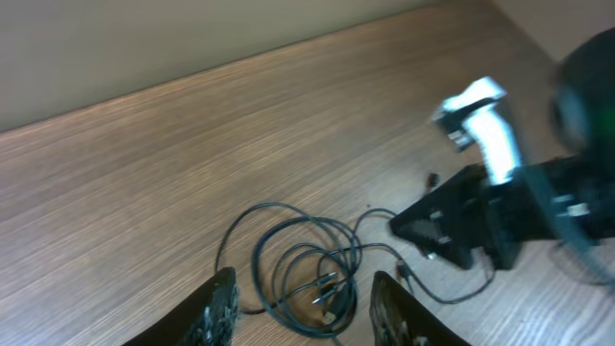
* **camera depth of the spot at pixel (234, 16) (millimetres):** 431
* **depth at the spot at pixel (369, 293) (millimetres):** 389
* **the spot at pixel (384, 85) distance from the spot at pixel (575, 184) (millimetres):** 405
